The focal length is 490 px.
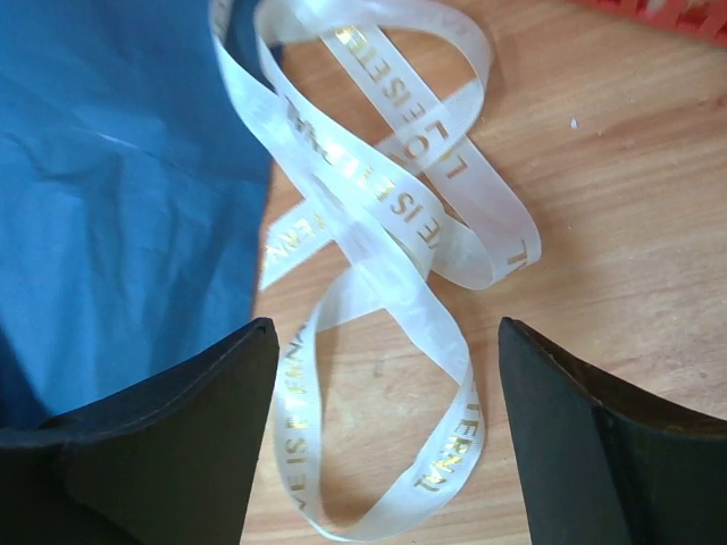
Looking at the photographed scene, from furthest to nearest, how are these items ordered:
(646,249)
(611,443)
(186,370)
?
(646,249), (186,370), (611,443)

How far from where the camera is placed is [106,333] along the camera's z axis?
23.7cm

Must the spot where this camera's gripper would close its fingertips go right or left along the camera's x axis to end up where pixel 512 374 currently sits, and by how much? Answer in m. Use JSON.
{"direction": "right", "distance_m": 0.037}

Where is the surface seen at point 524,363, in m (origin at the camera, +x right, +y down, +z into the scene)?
(0.038, 0.022, 0.114)

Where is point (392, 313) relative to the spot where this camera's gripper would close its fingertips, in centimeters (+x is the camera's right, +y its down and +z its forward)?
(1.2, 0.2, 7.6)

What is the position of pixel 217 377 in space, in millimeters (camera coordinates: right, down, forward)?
(-29, 21, 99)

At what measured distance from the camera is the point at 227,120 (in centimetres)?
24.6

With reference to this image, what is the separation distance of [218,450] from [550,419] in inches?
2.62

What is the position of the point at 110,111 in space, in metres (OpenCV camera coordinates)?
(-0.118, -0.075, 0.232)

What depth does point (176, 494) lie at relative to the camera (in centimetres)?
8.1

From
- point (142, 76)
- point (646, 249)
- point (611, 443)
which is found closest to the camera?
point (611, 443)

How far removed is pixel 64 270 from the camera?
0.766ft

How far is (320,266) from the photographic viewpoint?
24.4 centimetres

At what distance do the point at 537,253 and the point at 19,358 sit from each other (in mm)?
254

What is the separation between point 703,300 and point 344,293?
0.497 feet

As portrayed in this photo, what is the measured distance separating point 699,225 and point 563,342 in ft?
0.226

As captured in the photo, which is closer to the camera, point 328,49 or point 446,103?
point 446,103

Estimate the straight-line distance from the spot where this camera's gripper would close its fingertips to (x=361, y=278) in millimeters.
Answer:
84

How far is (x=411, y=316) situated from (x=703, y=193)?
0.416 ft

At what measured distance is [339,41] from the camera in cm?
23.9

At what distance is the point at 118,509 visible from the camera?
65 millimetres

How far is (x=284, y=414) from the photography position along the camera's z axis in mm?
247

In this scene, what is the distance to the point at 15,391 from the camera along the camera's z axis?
9.94 inches

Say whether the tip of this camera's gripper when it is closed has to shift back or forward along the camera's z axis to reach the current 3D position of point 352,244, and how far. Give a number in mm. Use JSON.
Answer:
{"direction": "forward", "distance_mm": 85}

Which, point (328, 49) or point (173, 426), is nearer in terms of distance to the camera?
point (173, 426)

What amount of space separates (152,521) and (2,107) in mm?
233
